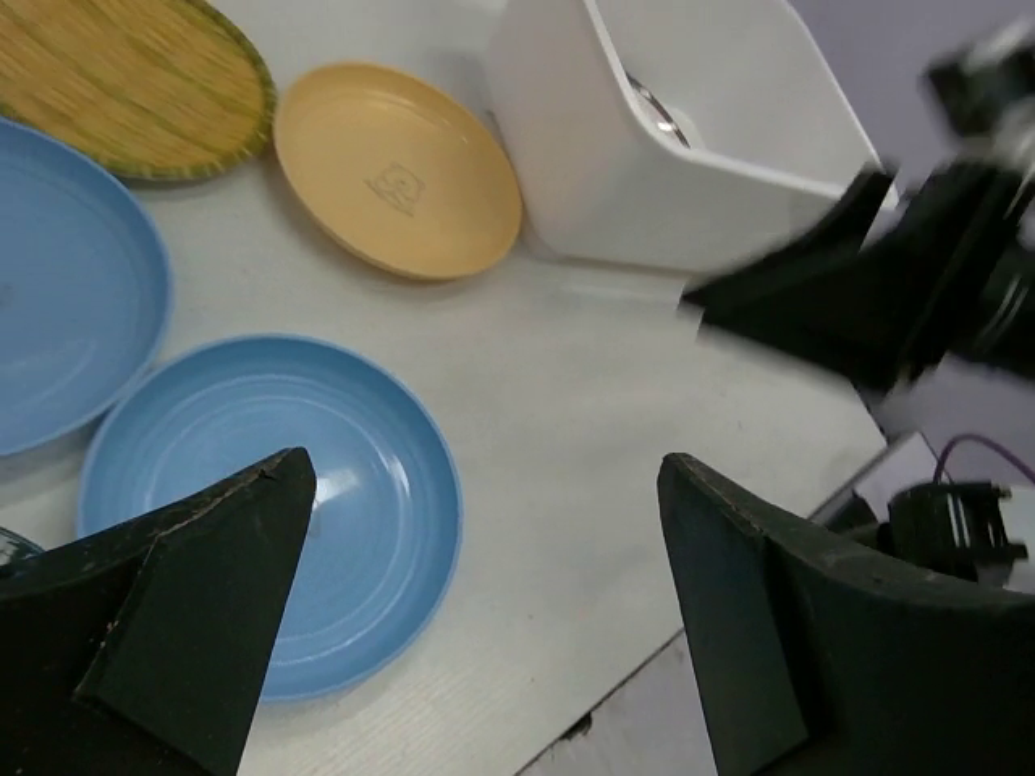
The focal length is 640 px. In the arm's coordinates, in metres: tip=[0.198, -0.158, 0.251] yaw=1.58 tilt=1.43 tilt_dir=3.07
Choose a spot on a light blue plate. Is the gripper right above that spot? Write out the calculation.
Light blue plate: pixel (238, 400)
Going straight down, the gripper lands at: (260, 621)
Offset right in the image ≈ -0.037 m
Offset up in the image ≈ 0.117 m
Image right, in the arm's axes = (cos(yaw), sin(yaw)) = (cos(1.58), sin(1.58)) = (-0.009, 1.000)
Image up, in the arm's axes = (-sin(yaw), cos(yaw)) = (-1.000, -0.009)
Move = offset right * image right + offset up * image up = -0.037 * (-0.009, 1.000) + 0.117 * (-1.000, -0.009) = (-0.117, -0.038) m
Goal = tip + move = (0.198, -0.158) + (-0.117, -0.038) = (0.081, -0.196) m
Distance to move = sqrt((-0.117)^2 + (-0.038)^2) = 0.123 m
Lined up (within 0.02 m)? 0.123 >= 0.02, so no
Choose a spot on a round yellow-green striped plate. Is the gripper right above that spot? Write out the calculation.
Round yellow-green striped plate: pixel (156, 88)
Going straight down, the gripper lands at: (260, 621)
Offset right in the image ≈ -0.135 m
Offset up in the image ≈ 0.323 m
Image right, in the arm's axes = (cos(yaw), sin(yaw)) = (cos(1.58), sin(1.58)) = (-0.009, 1.000)
Image up, in the arm's axes = (-sin(yaw), cos(yaw)) = (-1.000, -0.009)
Move = offset right * image right + offset up * image up = -0.135 * (-0.009, 1.000) + 0.323 * (-1.000, -0.009) = (-0.322, -0.138) m
Goal = tip + move = (0.198, -0.158) + (-0.322, -0.138) = (-0.124, -0.296) m
Distance to move = sqrt((-0.322)^2 + (-0.138)^2) = 0.350 m
Lined up (within 0.02 m)? 0.350 >= 0.02, so no
